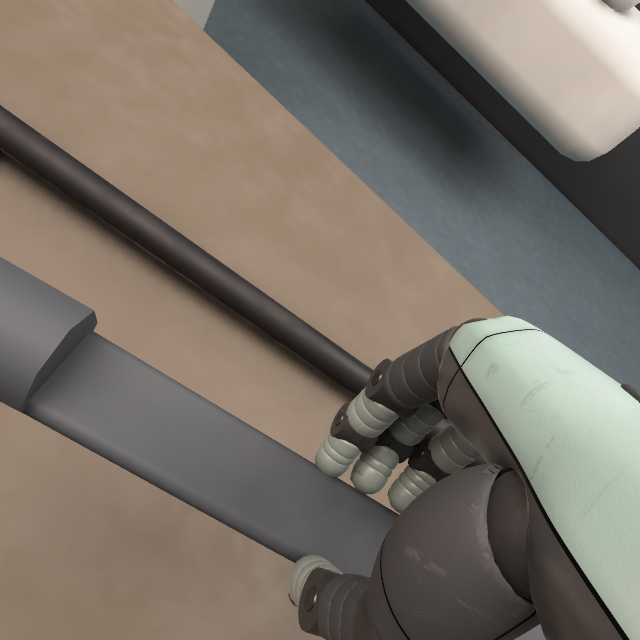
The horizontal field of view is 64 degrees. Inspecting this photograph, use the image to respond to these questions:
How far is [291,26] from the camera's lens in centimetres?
240.6

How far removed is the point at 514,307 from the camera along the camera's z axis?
2181 millimetres

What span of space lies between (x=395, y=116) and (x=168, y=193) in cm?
233.9

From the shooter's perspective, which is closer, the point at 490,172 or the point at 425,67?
the point at 490,172

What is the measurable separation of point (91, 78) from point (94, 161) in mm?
93

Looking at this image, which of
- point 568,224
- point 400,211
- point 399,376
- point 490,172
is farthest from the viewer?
point 568,224

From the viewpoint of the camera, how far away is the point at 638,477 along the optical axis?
73 millimetres

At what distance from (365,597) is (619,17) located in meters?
2.187

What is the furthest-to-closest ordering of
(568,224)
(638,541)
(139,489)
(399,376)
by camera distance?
(568,224)
(139,489)
(399,376)
(638,541)

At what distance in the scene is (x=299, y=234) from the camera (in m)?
0.459

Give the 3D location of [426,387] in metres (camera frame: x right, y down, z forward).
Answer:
(0.032, 0.020, 0.155)

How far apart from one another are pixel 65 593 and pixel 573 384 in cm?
24.8

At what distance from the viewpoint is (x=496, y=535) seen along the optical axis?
0.292 feet

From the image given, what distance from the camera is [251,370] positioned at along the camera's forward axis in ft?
1.176

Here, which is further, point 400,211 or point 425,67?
point 425,67

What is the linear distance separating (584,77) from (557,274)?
1023 millimetres

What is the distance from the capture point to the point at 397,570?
10.1cm

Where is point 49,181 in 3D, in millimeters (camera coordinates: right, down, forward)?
(-176, -90, 335)

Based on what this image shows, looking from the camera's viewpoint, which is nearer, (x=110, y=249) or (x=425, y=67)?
(x=110, y=249)

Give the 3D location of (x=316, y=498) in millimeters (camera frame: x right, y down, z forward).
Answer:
(-1, 65, 188)

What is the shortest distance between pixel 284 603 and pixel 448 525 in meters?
0.236

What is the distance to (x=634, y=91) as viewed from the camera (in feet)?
5.798

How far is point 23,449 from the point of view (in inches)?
10.27
